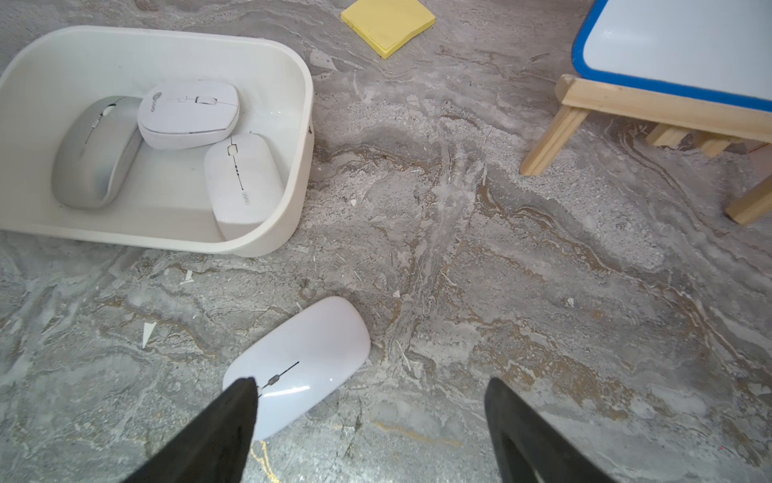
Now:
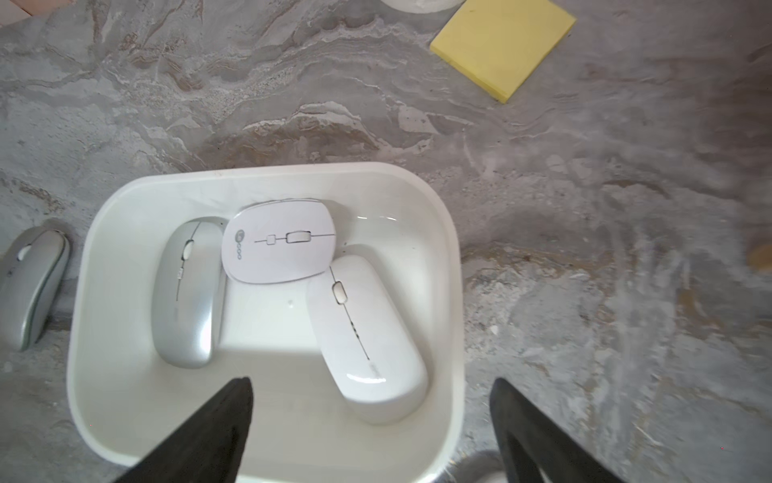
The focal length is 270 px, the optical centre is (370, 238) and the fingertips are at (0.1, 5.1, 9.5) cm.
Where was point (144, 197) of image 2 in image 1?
[78, 43]
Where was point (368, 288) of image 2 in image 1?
[257, 151]
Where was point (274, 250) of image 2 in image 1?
[183, 106]
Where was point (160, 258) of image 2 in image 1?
[78, 117]
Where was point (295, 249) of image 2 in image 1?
[201, 108]
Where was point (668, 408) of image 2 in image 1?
[464, 260]
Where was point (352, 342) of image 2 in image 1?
[232, 177]
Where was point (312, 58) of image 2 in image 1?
[254, 8]
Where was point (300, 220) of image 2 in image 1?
[210, 90]
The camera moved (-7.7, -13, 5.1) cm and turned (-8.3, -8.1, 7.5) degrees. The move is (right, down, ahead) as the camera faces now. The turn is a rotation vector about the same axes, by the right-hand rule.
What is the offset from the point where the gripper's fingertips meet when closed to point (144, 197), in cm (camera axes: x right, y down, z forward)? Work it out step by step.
Same point in image 1: (78, 43)
Lens distortion: small, but non-square pixels can throw off triangulation
Depth ~ 19.3 cm
Right of the camera ~ -16.2 cm
Down from the camera ~ -2.7 cm
Offset = (right, down, depth) - fingertips = (-16.2, -2.7, 19.3) - (0.1, 5.1, 9.5) = (-16.3, -7.8, 9.8) cm
Would closing now pinch that exact spot? no
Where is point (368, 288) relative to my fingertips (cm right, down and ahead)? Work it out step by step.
Same point in image 1: (257, 151)
Lens distortion: small
Corrected for the turn = (257, 151) rotated by (8.3, 8.1, -7.5) degrees = (282, 125)
Shift in y = 125 - 288 = -163 px
Pixels from centre = 125 - 238 = -113 px
Depth = (focal length * move down - pixels from centre * move ahead) / shift = (270 * (-13) - (-113) * 5.1) / (-163) = (-3510 - (-576.3)) / (-163) = -2933.7 / (-163) = 18.0 cm
Right of the camera = (x - centre x) * depth / focal length = (368 - 370) * 18.0 / 270 = -0.1 cm
Down from the camera = (y - centre y) * depth / focal length = (288 - 238) * 18.0 / 270 = 3.3 cm
Offset = (right, down, depth) - fingertips = (-0.1, 3.3, 18.0) - (0.1, 5.1, 9.5) = (-0.2, -1.8, 8.5) cm
Would closing now pinch that exact spot? no
